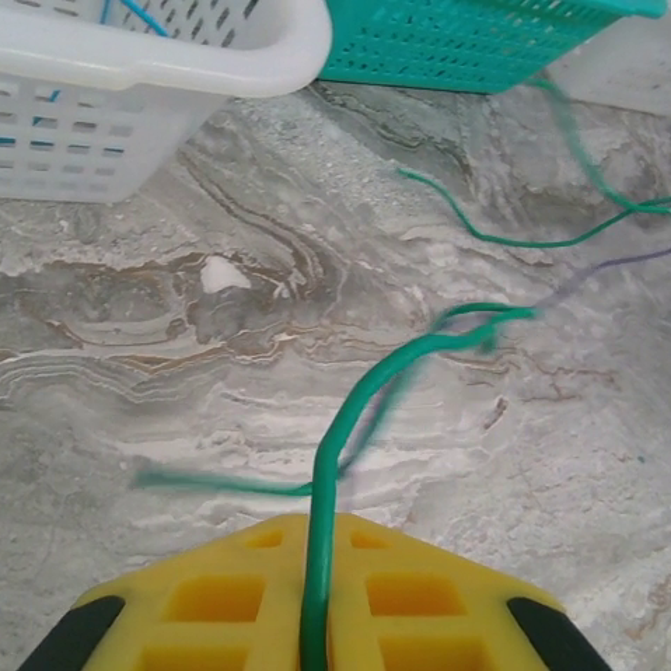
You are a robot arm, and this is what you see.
**Question:** When the white basket at pixel <16, 98> is moved to the teal basket at pixel <451, 45>, does it go right or left in the photo?
[A] right [B] left
**Answer:** [A] right

**Question:** With the camera as the reference point, is the teal basket at pixel <451, 45> farther or closer than the white basket at pixel <16, 98>?
[A] farther [B] closer
**Answer:** [A] farther

